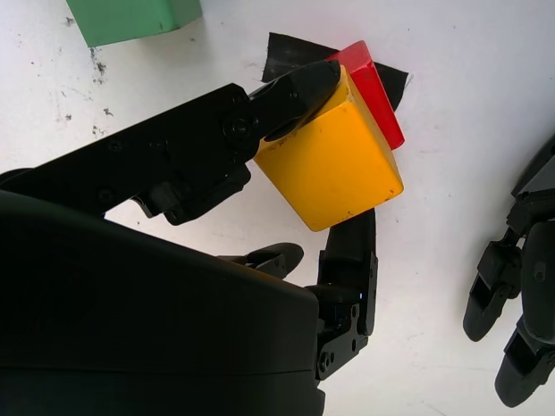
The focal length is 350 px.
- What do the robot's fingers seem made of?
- Black plastic or metal
- what depth is the point at column 256, row 69 at
Use cm. No need to be exact. Tell me briefly.
- 22 cm or so.
- Could you estimate how much farther the point at column 543, row 50 is from the camera than the red block at pixel column 374, row 77 in cm? No need to be exact. Answer in a sentence.
- The point at column 543, row 50 is 3 cm farther back.
- Tell me how much more distant the point at column 417, row 262 is than the point at column 536, row 14. Use cm. No need to be exact. Tell me briefly.
- 11 cm, approximately.
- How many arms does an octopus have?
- An octopus has eight arms.
- Please tell me the depth of the point at column 422, row 369 as seen from the camera. Use cm. No need to be exact. Tell me briefly.
- About 39 cm from the camera.
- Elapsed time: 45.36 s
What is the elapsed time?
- The elapsed time is 45.36 s.
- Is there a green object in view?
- Yes, a green object is partly visible at the top left.
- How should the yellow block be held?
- Firmly, by opposite sides
